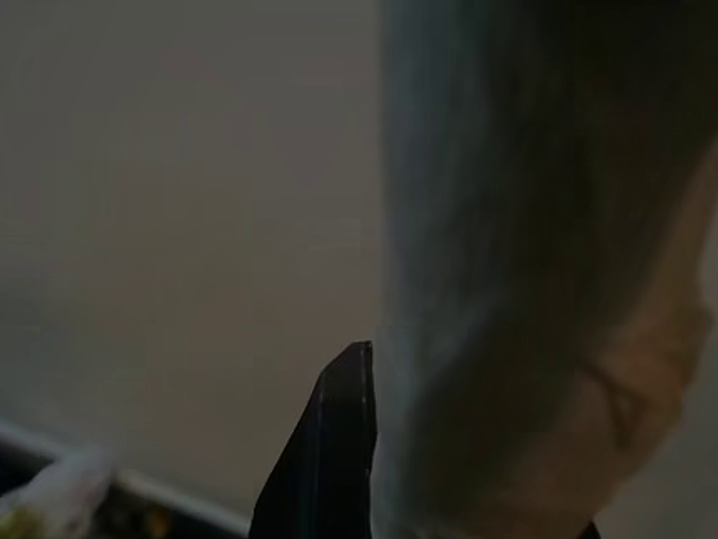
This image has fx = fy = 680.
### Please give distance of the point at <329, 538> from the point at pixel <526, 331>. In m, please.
0.030 m

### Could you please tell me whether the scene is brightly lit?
No, it is quite dark.

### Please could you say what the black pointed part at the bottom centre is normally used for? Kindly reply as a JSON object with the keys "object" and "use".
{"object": "gripper finger", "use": "grasping and holding objects"}

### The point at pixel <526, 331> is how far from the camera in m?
0.055 m

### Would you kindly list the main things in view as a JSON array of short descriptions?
["large blurry object, greyish on the left and orange-brown on the right", "black pointed gripper finger", "plain grey-brown surface", "pale strip or edge", "whitish item with a yellowish patch"]

